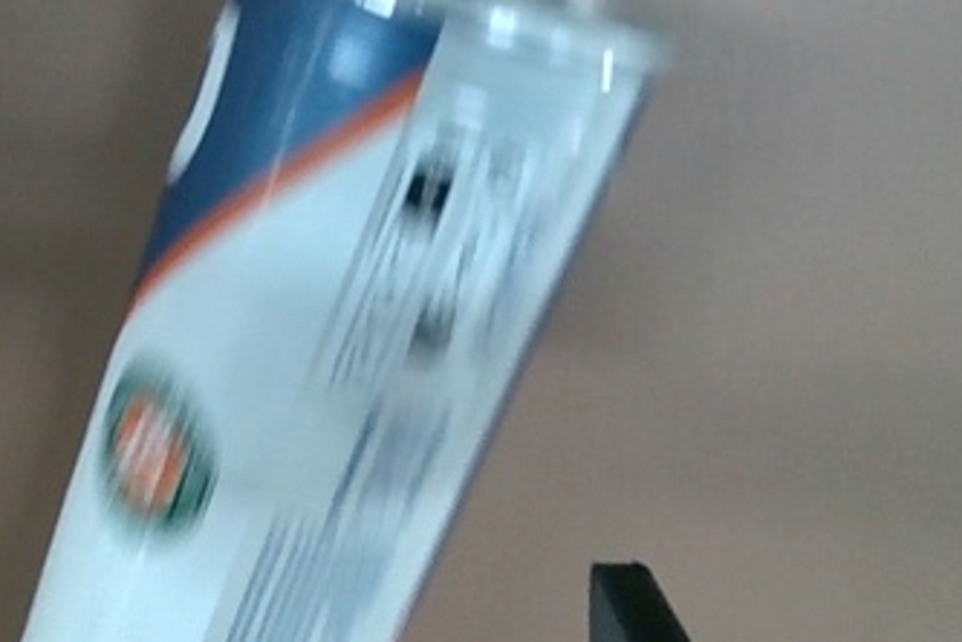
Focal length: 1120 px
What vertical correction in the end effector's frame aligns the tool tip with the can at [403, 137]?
2.6 inches up.
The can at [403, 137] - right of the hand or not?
Yes.
